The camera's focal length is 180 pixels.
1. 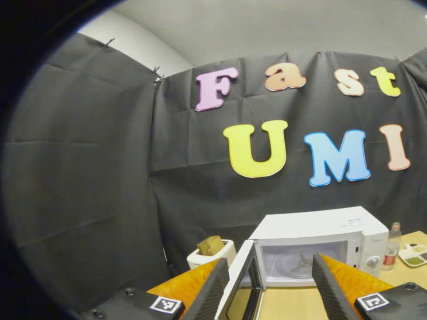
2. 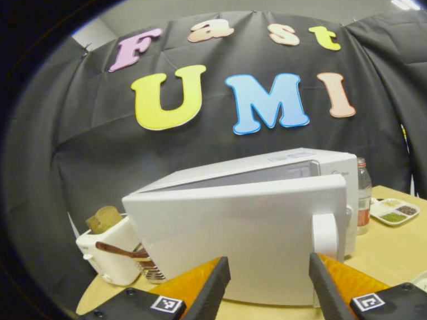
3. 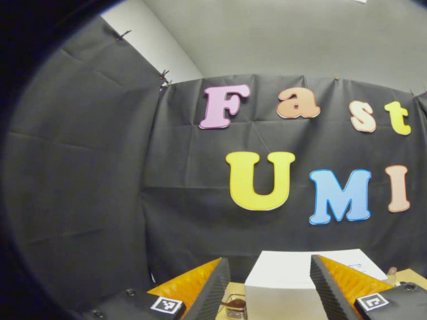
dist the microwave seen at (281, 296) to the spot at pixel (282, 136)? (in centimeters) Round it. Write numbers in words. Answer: Eighty-four centimetres.
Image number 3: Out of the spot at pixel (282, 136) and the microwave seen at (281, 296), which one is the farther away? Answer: The spot at pixel (282, 136).
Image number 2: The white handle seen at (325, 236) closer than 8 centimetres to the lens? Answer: No.
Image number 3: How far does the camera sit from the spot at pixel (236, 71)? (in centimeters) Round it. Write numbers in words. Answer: Two hundred forty-three centimetres.
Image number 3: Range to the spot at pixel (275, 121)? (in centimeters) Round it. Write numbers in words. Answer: Ninety-four centimetres.
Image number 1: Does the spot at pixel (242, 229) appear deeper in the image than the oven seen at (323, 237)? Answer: Yes.
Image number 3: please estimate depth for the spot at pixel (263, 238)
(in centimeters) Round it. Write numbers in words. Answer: Seventy-seven centimetres.
